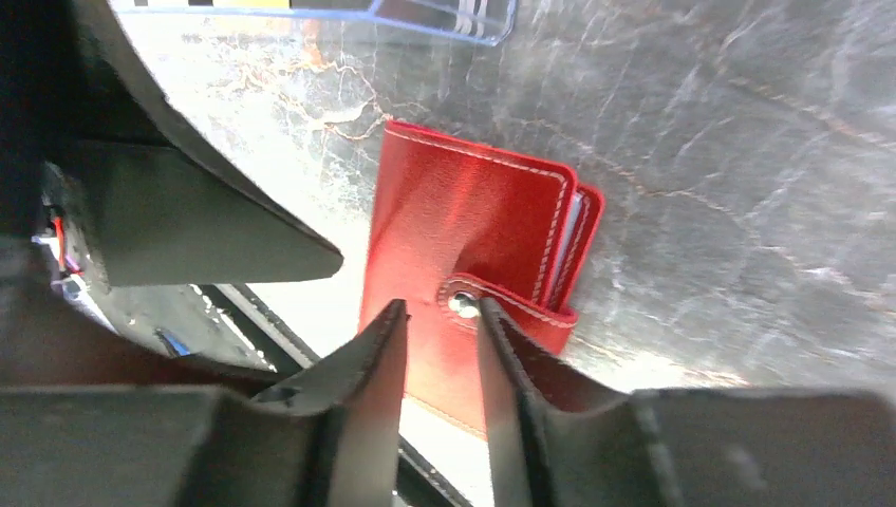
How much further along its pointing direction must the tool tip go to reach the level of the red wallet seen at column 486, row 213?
2.1 cm
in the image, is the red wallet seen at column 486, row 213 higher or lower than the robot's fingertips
higher
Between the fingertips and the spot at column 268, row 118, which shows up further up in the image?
the spot at column 268, row 118
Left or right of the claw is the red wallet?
right
